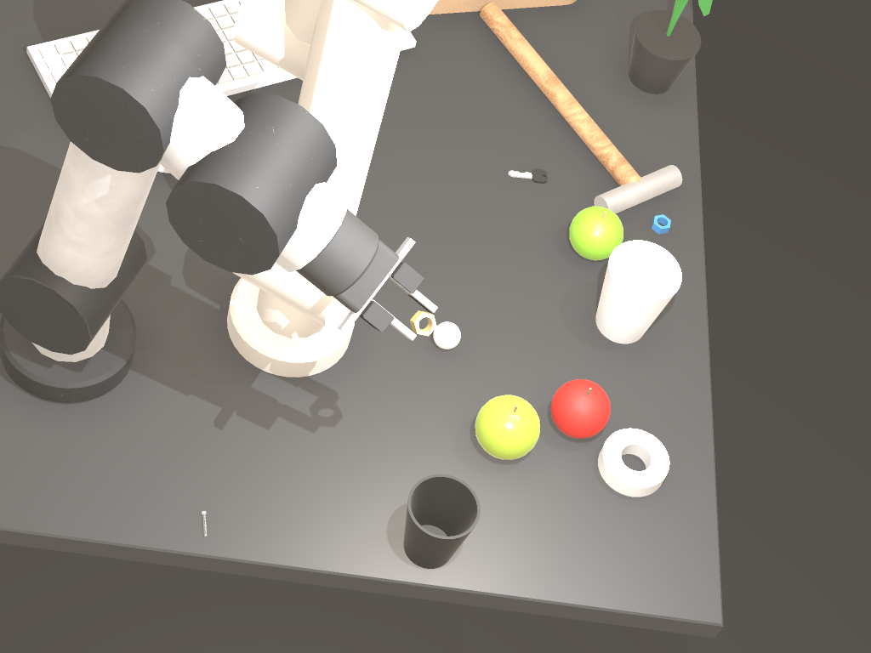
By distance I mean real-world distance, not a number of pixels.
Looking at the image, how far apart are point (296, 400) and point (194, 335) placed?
0.418ft

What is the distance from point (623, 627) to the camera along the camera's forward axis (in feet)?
9.544

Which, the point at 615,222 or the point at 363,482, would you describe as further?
the point at 615,222

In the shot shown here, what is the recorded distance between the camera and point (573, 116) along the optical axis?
2177mm

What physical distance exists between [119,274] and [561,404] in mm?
470

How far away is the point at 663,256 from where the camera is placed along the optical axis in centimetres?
198.9

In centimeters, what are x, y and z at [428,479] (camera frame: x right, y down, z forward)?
(-0.7, 14.7, 178.5)

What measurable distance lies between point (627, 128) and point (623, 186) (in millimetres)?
116

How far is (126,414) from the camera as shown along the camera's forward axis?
6.081 ft

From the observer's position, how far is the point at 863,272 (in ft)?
11.261

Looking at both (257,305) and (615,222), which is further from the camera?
(615,222)

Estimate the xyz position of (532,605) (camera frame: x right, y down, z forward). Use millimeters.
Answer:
(96, 275, 1832)

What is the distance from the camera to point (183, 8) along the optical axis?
1.521 meters

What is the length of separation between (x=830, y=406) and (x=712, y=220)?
42.6 cm

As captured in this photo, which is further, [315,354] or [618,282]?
[618,282]

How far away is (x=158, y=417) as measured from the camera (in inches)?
73.19

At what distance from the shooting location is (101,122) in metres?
1.501
